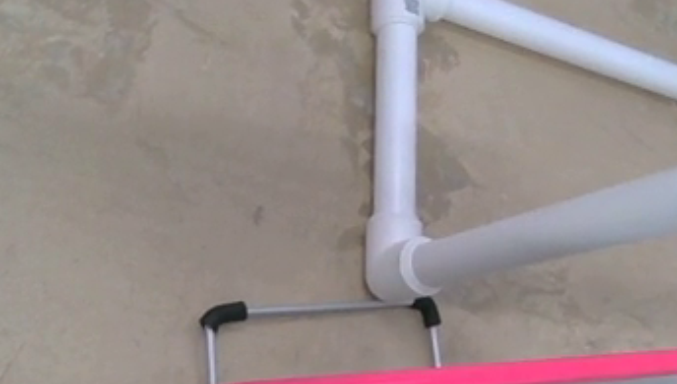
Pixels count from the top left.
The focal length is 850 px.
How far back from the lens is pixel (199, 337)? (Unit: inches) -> 17.7 inches
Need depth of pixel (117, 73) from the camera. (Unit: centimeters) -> 46.4 centimeters
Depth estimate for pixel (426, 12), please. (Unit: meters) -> 0.555 meters
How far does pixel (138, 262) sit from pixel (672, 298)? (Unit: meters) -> 0.414 meters
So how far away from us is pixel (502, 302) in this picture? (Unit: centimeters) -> 55.9 centimeters
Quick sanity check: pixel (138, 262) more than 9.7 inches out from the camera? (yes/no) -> yes
